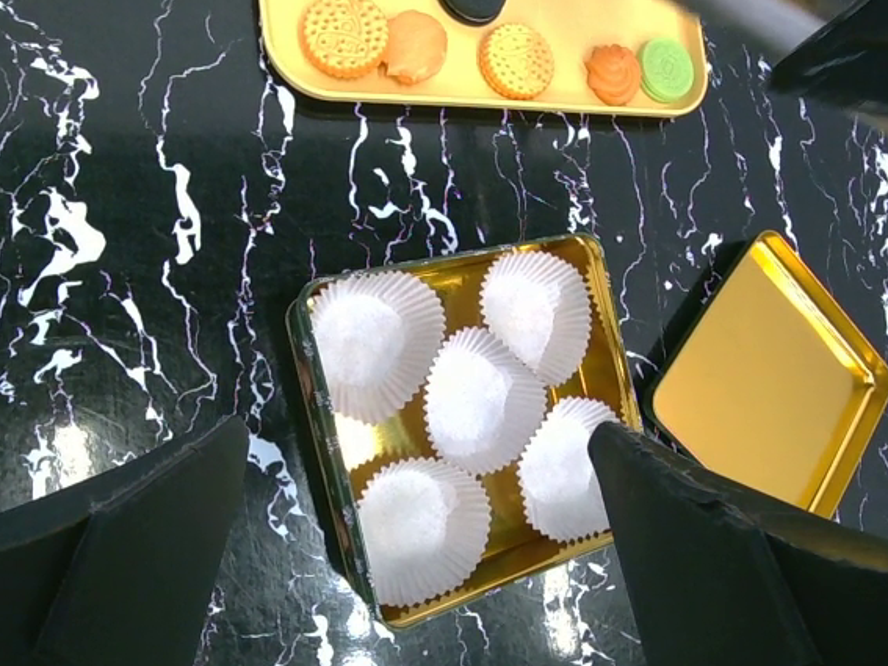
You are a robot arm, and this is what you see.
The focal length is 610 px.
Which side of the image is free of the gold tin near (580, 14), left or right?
left

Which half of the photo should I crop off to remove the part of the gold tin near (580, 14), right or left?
right

